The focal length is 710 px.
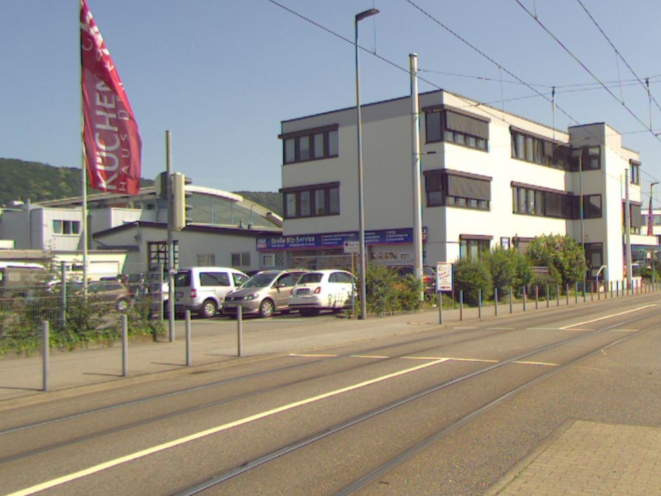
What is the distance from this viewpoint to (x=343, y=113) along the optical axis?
43.7 meters

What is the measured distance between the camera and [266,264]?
1895 inches

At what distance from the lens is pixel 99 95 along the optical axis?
1588 cm

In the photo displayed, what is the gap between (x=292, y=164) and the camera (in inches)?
1833

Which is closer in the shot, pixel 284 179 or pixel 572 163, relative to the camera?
pixel 284 179

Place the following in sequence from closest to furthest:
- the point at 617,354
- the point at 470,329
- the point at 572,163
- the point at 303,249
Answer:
1. the point at 617,354
2. the point at 470,329
3. the point at 303,249
4. the point at 572,163

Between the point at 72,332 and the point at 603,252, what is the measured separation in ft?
143

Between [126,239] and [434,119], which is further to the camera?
[126,239]

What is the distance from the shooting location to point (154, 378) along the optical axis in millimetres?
10714

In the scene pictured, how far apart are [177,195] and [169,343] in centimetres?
302

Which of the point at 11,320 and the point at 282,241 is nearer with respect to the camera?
the point at 11,320

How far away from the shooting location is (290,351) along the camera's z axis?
44.4 ft

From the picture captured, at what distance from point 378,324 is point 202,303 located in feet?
31.2

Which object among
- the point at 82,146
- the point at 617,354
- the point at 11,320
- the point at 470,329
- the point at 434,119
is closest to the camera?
the point at 617,354

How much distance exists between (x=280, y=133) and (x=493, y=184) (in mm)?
14359

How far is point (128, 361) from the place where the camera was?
478 inches

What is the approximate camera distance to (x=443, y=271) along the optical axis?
2848 centimetres

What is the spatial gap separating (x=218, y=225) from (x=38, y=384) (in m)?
41.6

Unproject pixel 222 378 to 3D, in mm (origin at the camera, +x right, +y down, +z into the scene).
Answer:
(-1521, 1788, 10331)

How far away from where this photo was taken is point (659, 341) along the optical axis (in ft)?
45.0

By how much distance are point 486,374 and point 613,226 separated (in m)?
47.2

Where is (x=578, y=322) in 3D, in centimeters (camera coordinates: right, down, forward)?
(657, 189, 1819)

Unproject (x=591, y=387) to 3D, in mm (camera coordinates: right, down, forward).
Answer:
(3283, 1681, 8572)
